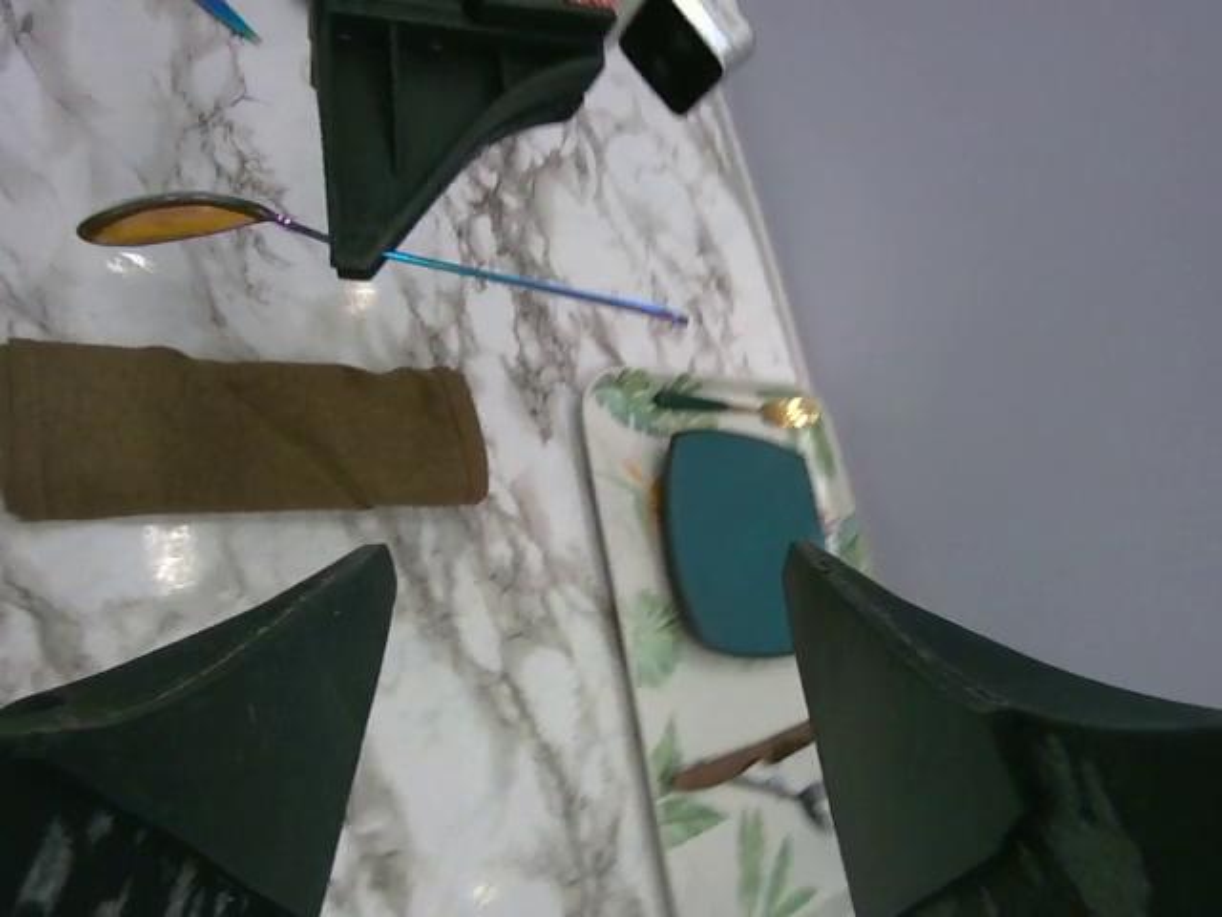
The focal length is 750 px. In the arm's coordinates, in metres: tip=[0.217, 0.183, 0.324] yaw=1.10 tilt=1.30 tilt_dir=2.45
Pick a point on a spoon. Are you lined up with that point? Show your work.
Spoon: at (180, 214)
Spot straight below the gripper: (228, 674)
Gap right in the picture ≈ -0.074 m
Gap up in the picture ≈ 0.126 m
Picture right, in the arm's axes = (cos(yaw), sin(yaw)) = (cos(1.10), sin(1.10)) = (0.454, 0.891)
Picture up, in the arm's axes = (-sin(yaw), cos(yaw)) = (-0.891, 0.454)
Move = gap right * picture right + gap up * picture up = -0.074 * (0.454, 0.891) + 0.126 * (-0.891, 0.454) = (-0.146, -0.009) m
Goal = tip + move = (0.217, 0.183) + (-0.146, -0.009) = (0.071, 0.174) m
Length of the move = sqrt((-0.146)^2 + (-0.009)^2) = 0.146 m
Lined up (within 0.02 m)? 0.146 >= 0.02, so no
